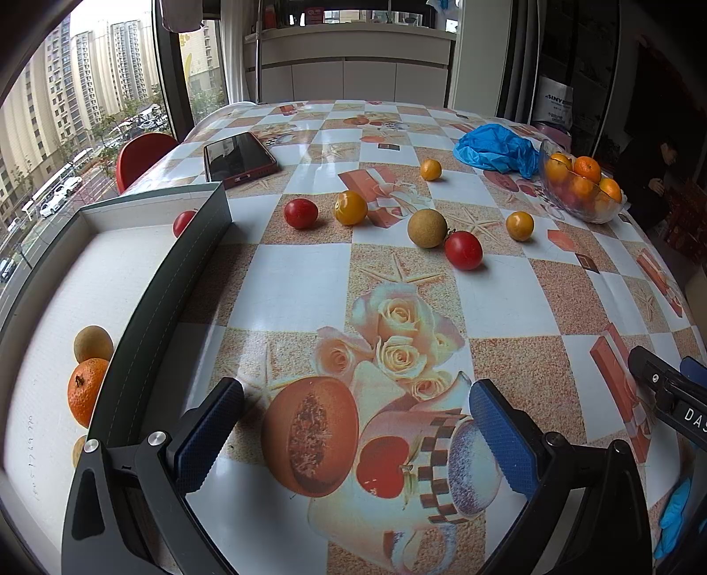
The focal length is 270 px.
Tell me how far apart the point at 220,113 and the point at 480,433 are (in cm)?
142.1

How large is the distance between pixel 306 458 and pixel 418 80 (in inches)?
64.82

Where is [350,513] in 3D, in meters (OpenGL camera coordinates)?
(-0.002, -0.080, -0.081)

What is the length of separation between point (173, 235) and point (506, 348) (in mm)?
242

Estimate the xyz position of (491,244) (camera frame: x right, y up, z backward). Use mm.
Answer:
(96, 41, -175)

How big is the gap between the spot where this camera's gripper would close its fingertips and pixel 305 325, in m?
0.034

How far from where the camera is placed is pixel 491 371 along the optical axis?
0.386 ft

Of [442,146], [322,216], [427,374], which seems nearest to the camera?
[427,374]

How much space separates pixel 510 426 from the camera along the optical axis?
0.235 feet

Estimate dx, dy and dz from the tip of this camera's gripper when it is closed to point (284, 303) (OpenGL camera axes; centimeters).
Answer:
(-3.8, 3.4, -1.0)

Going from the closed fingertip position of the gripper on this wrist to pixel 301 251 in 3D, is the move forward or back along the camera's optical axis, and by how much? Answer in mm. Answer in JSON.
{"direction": "forward", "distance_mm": 35}

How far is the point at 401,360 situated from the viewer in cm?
12.2

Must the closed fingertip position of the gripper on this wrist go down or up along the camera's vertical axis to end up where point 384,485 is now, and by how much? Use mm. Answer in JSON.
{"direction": "down", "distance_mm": 36}

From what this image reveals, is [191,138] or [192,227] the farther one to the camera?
[191,138]

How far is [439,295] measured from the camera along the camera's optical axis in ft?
0.479

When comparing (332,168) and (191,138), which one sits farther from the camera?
(191,138)

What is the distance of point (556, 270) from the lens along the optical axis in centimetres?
16.1

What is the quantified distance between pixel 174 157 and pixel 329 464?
42.8 cm

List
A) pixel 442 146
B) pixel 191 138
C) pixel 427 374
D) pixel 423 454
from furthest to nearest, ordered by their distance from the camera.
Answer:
pixel 191 138 > pixel 442 146 > pixel 427 374 > pixel 423 454

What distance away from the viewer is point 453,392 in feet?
0.368

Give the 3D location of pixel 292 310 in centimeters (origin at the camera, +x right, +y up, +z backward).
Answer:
(-3.3, -0.4, -13.8)

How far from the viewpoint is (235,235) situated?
17.7 cm

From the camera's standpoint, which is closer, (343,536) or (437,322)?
(343,536)

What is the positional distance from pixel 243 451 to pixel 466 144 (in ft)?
1.168

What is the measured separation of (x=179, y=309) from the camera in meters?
0.131

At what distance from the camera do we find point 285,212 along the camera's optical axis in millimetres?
172

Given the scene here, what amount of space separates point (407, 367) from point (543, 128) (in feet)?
5.685
